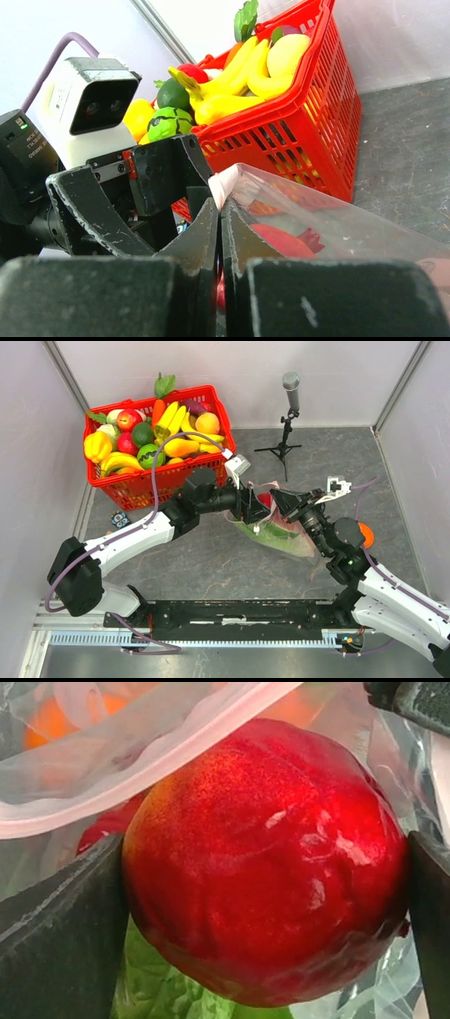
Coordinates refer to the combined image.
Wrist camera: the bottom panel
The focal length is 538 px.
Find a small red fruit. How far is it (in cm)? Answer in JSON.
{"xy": [269, 857], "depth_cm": 11.4}
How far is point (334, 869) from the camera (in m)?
0.116
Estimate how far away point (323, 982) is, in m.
0.123
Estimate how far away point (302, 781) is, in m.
0.120
